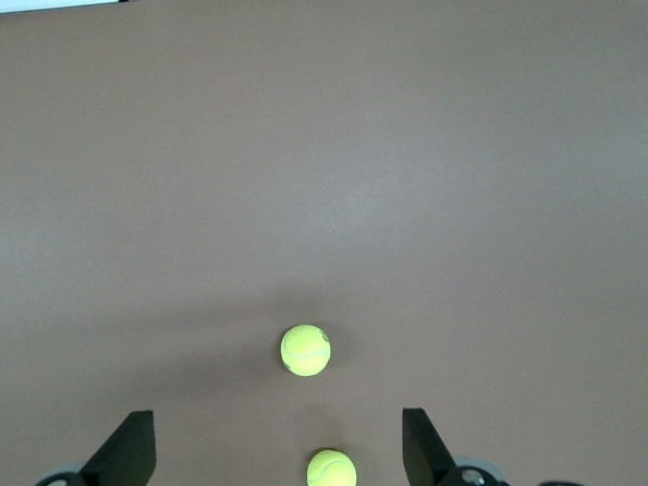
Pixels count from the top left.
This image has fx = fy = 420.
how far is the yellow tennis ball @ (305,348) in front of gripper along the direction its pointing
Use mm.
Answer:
Approximately 369 mm.
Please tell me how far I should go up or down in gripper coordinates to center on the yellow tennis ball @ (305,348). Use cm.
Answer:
Down 9.2 cm.
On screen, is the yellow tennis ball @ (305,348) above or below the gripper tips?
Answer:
Above.
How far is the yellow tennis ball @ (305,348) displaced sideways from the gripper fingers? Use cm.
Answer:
Right 1.3 cm.
